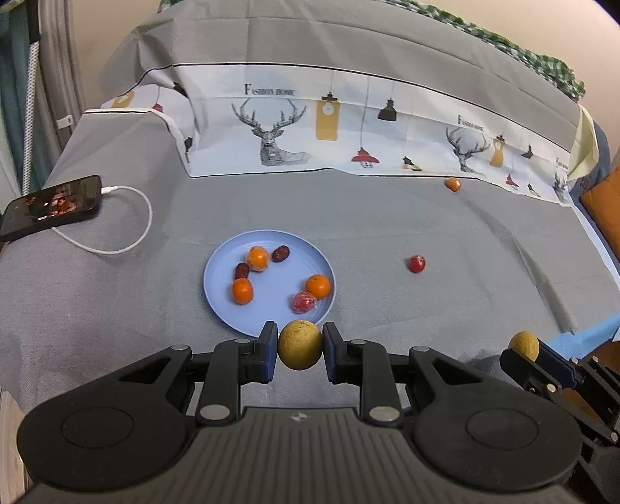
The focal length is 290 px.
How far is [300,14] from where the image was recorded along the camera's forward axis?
0.51 metres

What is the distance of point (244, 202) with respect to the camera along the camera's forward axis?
0.56m

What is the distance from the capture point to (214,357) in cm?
8.8

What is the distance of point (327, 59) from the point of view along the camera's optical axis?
1.918 ft

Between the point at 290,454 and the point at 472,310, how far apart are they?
52.3 centimetres

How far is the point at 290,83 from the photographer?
2.030 feet

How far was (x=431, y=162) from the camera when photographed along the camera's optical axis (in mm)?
757

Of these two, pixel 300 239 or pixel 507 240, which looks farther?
pixel 507 240

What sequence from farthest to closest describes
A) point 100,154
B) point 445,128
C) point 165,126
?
1. point 445,128
2. point 165,126
3. point 100,154

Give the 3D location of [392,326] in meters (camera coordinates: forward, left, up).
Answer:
(0.425, -0.141, -0.104)

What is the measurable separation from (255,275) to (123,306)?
0.686 feet

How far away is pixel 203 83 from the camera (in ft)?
1.82

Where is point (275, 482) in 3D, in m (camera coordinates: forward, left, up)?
(0.040, 0.005, -0.040)

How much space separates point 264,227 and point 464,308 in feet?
1.30

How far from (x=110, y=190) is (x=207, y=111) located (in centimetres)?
38.9

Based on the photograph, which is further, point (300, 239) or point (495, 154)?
point (495, 154)

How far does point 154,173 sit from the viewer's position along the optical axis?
0.41 metres

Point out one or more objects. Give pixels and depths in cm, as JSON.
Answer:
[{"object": "loose red fruit", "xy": [417, 264], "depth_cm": 49.6}, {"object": "lone small orange", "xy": [452, 183], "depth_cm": 69.2}, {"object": "grey cloth", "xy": [388, 217], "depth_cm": 59.0}, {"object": "round yellow-brown fruit", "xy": [299, 346], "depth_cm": 12.4}]
